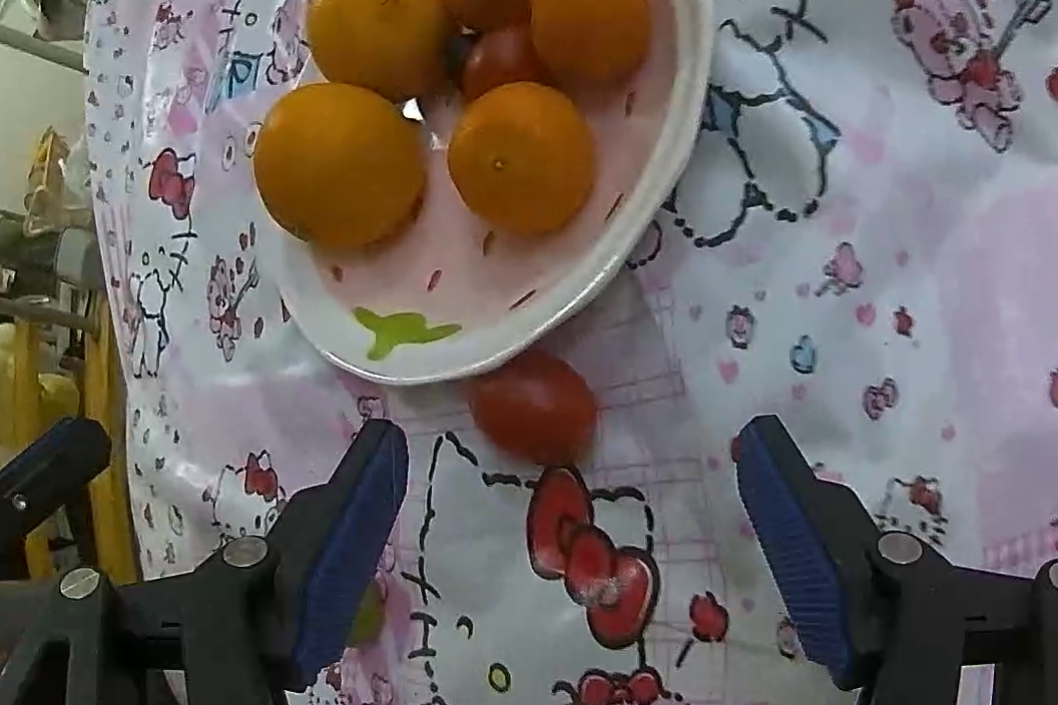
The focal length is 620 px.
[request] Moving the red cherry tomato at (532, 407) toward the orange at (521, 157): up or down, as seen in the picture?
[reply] up
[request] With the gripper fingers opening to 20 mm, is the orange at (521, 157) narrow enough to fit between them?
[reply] no
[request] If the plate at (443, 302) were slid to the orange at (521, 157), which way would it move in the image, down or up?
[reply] up
